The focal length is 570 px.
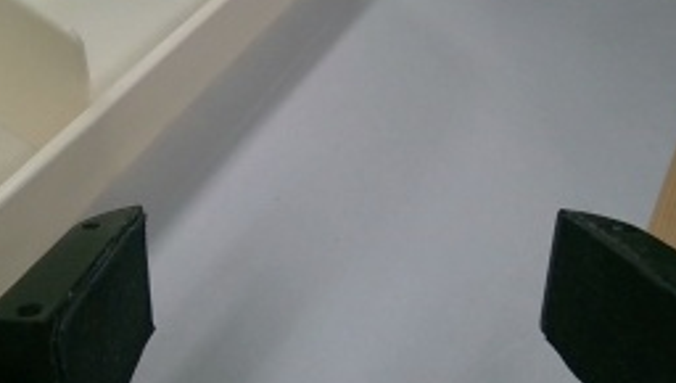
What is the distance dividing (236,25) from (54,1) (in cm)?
7.0

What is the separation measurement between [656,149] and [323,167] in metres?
0.15

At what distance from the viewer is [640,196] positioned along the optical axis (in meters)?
0.23

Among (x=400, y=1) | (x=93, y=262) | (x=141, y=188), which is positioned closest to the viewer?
(x=93, y=262)

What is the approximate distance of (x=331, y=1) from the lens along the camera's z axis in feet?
0.76

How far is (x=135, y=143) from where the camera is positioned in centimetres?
15.7

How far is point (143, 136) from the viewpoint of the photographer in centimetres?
15.9

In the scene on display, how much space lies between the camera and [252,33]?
200 mm

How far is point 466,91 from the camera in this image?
0.23 meters

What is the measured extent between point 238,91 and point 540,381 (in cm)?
13.5

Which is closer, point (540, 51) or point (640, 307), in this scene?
point (640, 307)

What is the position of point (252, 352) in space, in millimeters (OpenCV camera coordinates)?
(-24, 44, 154)

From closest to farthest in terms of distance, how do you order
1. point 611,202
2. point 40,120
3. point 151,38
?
point 40,120, point 151,38, point 611,202

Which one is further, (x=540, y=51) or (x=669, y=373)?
(x=540, y=51)

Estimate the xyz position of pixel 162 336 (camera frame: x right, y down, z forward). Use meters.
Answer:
(-0.047, 0.039, 0.148)

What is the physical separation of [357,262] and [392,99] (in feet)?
0.23

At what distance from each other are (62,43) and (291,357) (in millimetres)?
98

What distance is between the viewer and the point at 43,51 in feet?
0.40

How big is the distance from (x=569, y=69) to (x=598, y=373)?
0.623ft

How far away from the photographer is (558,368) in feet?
0.59

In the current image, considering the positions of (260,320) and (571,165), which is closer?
(260,320)

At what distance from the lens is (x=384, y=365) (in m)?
0.16

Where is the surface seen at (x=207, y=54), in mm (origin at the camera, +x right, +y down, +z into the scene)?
(-38, -40, 166)
